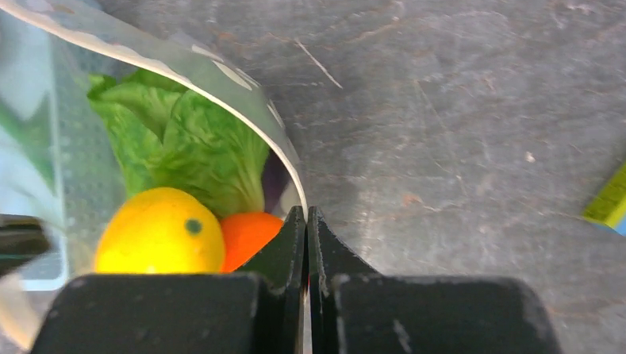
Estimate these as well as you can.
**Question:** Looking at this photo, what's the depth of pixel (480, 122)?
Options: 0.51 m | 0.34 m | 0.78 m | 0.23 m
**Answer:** 0.34 m

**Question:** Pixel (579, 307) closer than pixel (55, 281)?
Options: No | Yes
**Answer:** No

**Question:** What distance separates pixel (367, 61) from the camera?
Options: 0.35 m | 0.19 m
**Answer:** 0.35 m

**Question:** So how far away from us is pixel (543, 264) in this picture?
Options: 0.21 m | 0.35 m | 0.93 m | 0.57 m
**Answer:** 0.35 m

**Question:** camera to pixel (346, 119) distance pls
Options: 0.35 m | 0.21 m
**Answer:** 0.35 m

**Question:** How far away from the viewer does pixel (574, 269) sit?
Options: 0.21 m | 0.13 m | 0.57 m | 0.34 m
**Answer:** 0.34 m

